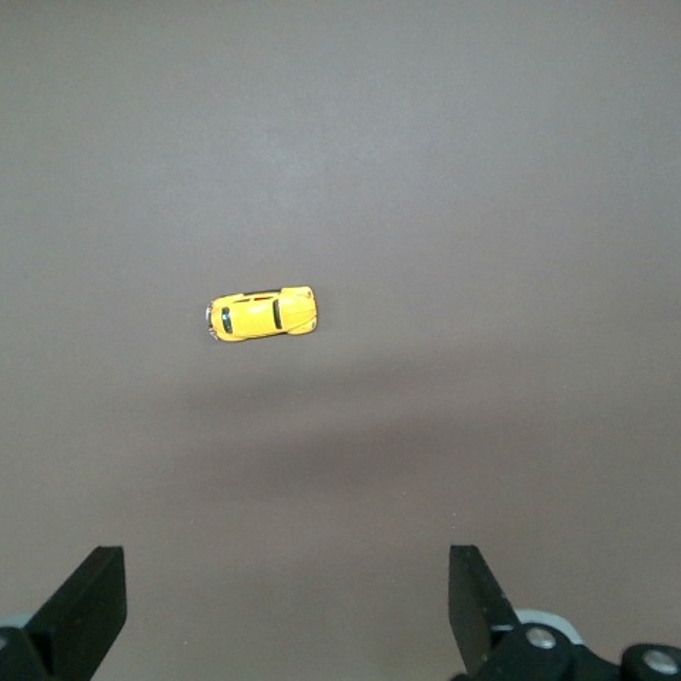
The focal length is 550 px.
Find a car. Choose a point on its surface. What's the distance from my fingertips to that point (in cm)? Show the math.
Where the fingertips would meet: pixel (289, 554), depth ~ 16.4 cm
Car: pixel (260, 314), depth ~ 53.6 cm
Ahead = object depth - fingertip depth = 53.6 - 16.4 = 37.2 cm
Right of the fingertips ~ -5.1 cm
Down from the fingertips ~ -9.4 cm
Total distance = sqrt(ahead**2 + right**2 + down**2) = sqrt(37.2**2 + (-5.1)**2 + (-9.4)**2) = 38.7 cm
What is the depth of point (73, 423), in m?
0.58
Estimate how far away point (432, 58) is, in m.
0.52
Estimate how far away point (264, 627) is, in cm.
62.9
